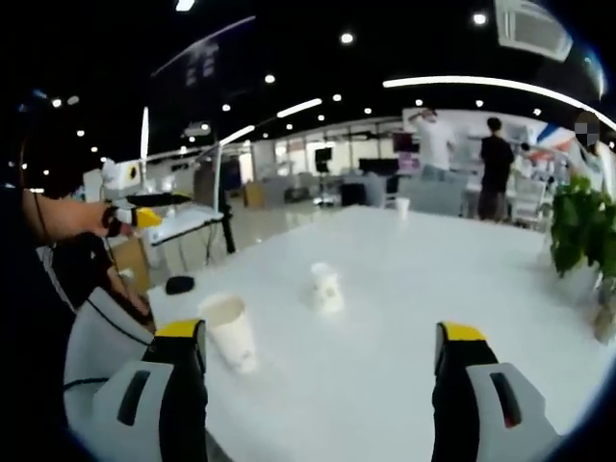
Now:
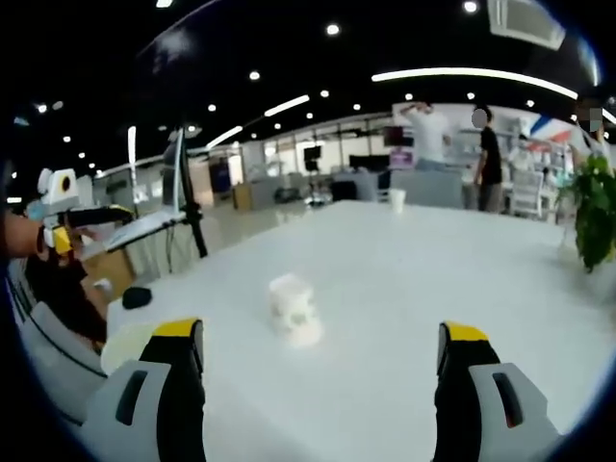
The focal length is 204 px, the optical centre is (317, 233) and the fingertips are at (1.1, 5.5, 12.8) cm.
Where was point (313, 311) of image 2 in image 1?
[332, 305]
